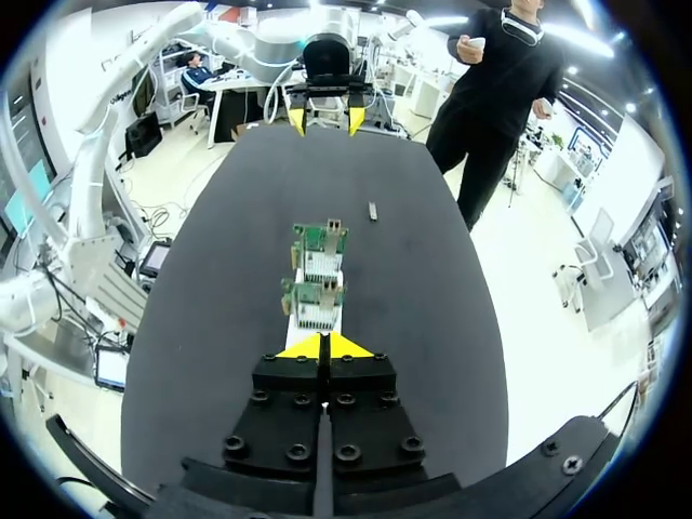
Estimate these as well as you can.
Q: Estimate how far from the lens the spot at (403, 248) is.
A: 44.1cm.
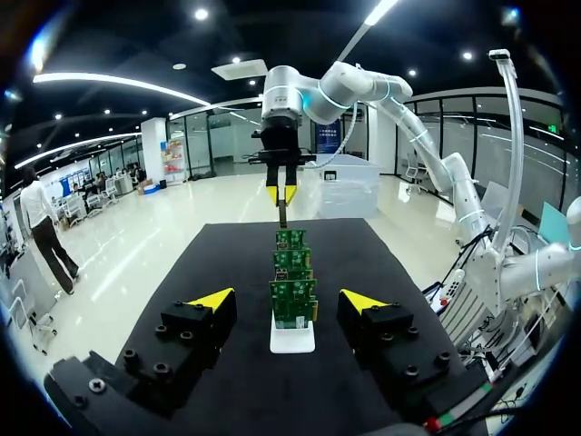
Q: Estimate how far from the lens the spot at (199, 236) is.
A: 68.3cm.
